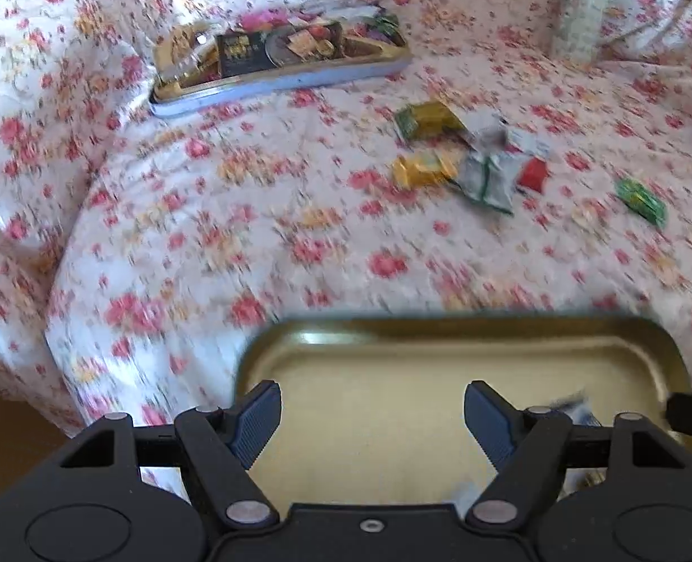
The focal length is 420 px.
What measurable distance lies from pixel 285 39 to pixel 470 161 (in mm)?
249

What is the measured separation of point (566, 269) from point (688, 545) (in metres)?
0.268

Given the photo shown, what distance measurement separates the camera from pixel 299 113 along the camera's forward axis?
405mm

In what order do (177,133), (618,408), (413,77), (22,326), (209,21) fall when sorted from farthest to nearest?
(209,21) → (413,77) → (177,133) → (22,326) → (618,408)

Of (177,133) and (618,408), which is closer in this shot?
(618,408)

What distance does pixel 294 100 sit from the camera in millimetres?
416

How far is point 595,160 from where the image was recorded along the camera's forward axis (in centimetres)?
35.4

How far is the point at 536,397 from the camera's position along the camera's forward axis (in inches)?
9.75

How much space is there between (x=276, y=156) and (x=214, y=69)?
15.2 cm

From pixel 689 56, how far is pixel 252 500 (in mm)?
676

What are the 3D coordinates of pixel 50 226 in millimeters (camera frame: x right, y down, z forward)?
(-298, -56, 342)

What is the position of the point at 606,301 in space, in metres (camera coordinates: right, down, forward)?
(0.192, 0.014, 0.265)

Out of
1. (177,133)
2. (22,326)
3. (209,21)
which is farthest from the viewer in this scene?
(209,21)

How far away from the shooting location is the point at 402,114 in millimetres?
375

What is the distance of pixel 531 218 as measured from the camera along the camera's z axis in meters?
0.312

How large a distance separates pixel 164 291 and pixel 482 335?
0.745 ft

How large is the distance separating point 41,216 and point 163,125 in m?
0.164

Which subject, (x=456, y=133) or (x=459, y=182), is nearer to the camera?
(x=459, y=182)

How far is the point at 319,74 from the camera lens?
409 millimetres

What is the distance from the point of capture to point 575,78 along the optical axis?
443 millimetres

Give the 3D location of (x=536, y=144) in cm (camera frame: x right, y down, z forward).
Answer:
(17.4, -12.8, 34.5)

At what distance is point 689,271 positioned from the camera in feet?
0.902

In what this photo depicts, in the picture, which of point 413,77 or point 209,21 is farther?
point 209,21
